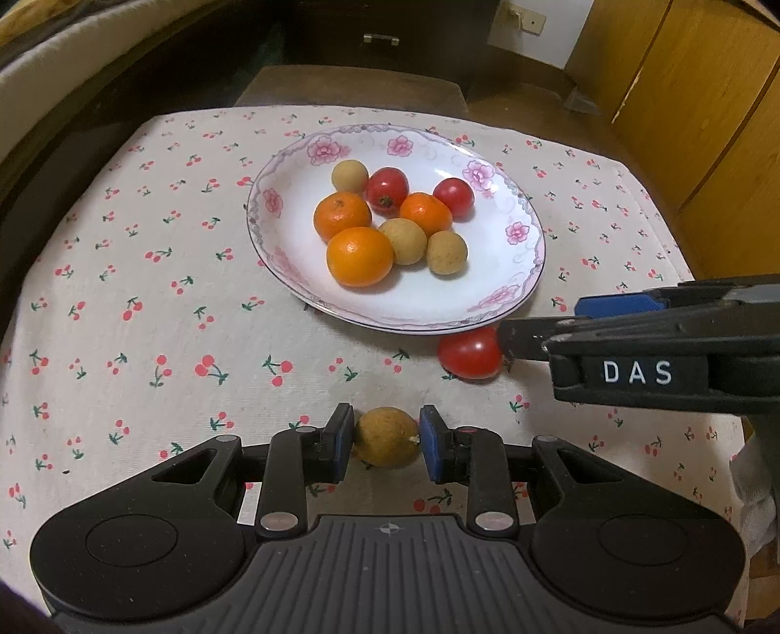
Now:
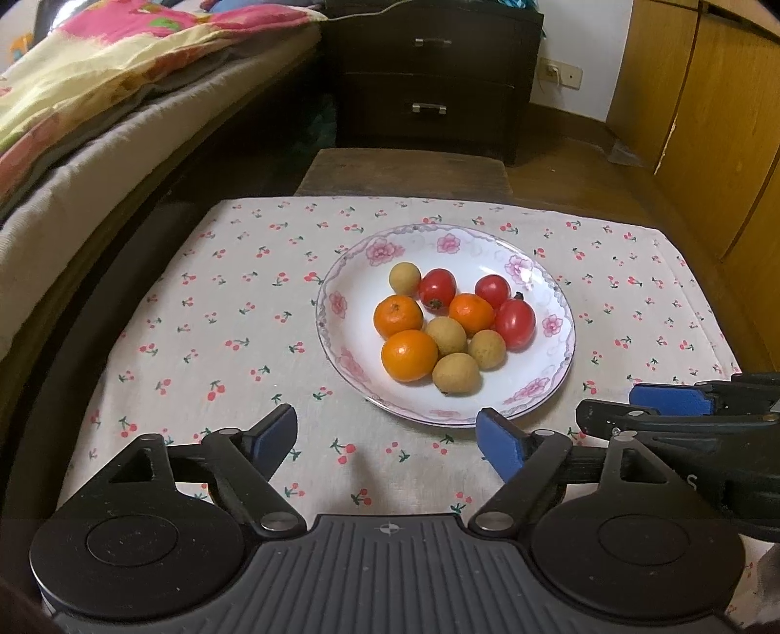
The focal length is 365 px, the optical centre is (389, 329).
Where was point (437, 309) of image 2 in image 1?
[387, 208]
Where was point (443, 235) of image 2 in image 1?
[394, 137]
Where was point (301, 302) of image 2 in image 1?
[232, 207]
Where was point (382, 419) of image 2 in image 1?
[324, 330]
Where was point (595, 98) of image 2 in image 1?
[555, 46]
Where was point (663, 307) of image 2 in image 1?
[629, 234]
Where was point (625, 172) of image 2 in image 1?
[580, 119]
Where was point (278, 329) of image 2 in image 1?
[205, 236]
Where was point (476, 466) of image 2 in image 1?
[437, 387]
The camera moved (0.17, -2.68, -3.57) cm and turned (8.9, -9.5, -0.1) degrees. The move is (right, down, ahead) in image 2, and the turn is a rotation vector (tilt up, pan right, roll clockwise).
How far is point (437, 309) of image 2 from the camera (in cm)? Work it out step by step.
Same point in image 1: (387, 208)
Lens distortion: small
Without the rotation = (387, 208) rotated by (-8.9, 9.5, 0.1) degrees = (447, 267)
Parallax in y = 267 - 309 = -42 px
Pixels from centre = 267 - 329 = -62 px
Depth = (focal length * move down - pixels from centre * move ahead) / parallax = (365 * (-2.68) - (-62) * (-3.57)) / (-42) = (-978.2 - 221.34) / (-42) = -1199.54 / (-42) = 28.6 cm
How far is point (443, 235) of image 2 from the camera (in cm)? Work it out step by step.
Same point in image 1: (394, 137)
Lens distortion: too large to triangulate
Depth ~ 31.0 cm
